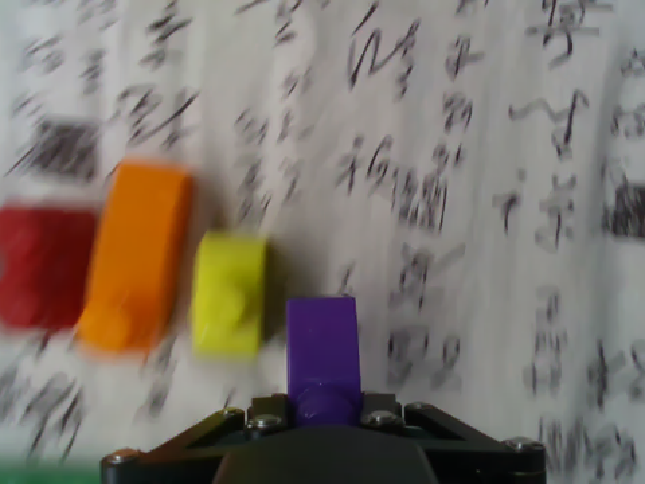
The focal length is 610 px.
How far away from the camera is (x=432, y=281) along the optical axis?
1.057ft

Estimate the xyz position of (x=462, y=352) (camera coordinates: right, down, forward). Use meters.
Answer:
(0.075, 0.059, 0.325)

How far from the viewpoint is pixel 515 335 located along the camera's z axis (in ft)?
1.063

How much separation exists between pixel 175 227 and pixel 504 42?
0.192m

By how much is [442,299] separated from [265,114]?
135mm

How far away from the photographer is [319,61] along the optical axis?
311 millimetres

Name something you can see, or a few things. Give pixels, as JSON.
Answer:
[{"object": "purple blok", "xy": [323, 346]}]

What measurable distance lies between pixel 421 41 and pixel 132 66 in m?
0.148

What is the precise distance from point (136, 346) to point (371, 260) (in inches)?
4.89

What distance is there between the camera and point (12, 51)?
30.7 cm

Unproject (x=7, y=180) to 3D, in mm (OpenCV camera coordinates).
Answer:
(-160, -31, 312)

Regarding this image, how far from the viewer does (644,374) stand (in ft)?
1.073

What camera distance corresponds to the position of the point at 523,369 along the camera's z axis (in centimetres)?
32.5

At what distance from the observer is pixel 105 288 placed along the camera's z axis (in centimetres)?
27.8

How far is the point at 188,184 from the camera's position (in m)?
0.301
